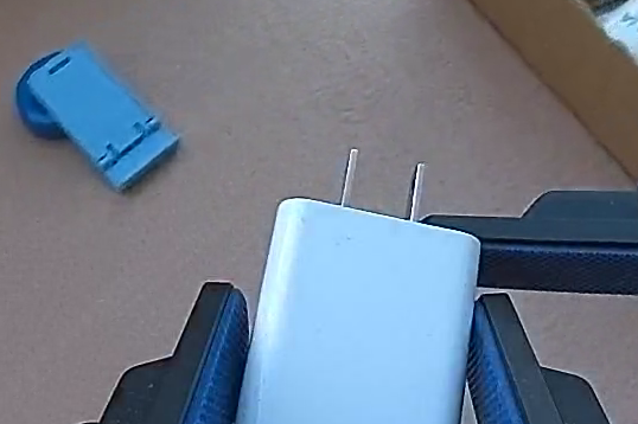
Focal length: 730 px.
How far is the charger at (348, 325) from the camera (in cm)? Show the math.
Real size ≈ 3.3 cm
Opposite edges: (256, 312), (468, 342)
Size in the image = sqrt((468 - 256)^2 + (342 - 312)^2) = 214 px
Depth = focal length * real size / size in the image = 730 * 3.3 / 214 = 11.3 cm
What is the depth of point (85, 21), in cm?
39.2
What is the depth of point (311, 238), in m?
0.12
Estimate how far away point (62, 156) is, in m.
0.33
